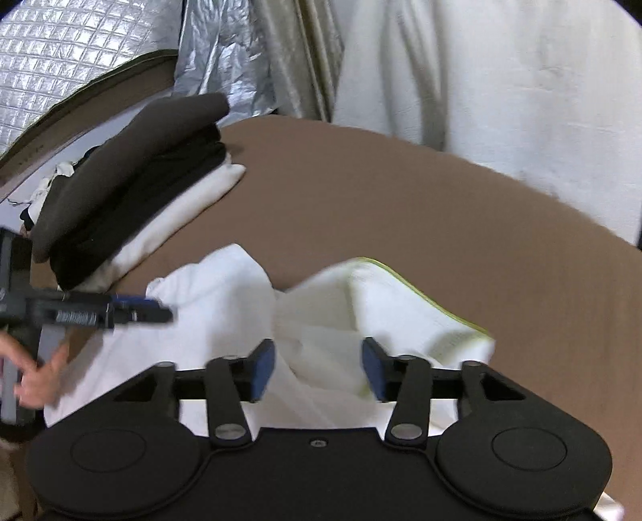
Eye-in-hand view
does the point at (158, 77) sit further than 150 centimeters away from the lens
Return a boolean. false
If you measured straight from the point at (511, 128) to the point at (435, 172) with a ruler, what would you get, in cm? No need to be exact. ~23 centimeters
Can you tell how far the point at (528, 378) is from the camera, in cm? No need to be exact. ~20 centimeters
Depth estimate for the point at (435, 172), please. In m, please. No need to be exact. ~0.41 meters
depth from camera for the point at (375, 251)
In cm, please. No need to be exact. ~33 centimeters
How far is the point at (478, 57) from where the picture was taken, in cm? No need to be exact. ~38 centimeters
